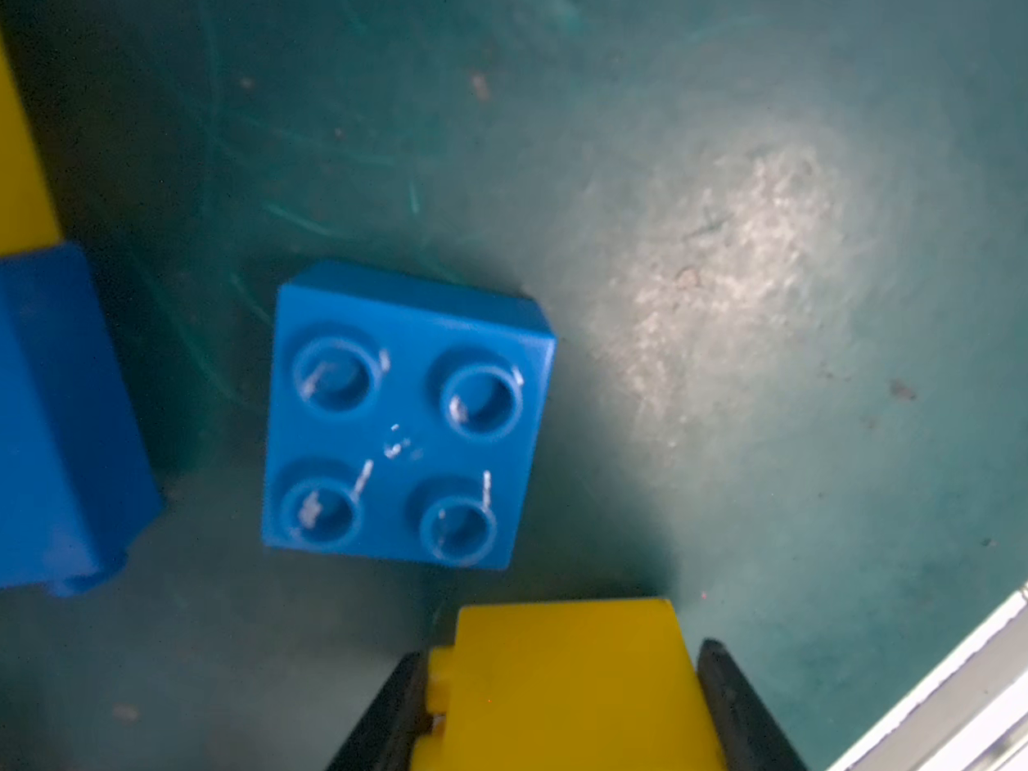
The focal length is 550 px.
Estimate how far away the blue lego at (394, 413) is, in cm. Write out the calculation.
Real span ≈ 3.3 cm
Edge pixels: (271, 400), (537, 429)
Span in the image = sqrt((537 - 271)^2 + (429 - 400)^2) = 268 px
Depth = focal length * real span / span in the image = 550 * 3.3 / 268 = 6.8 cm
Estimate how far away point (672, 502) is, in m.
0.10
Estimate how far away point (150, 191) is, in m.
0.07
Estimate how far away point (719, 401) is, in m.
0.10
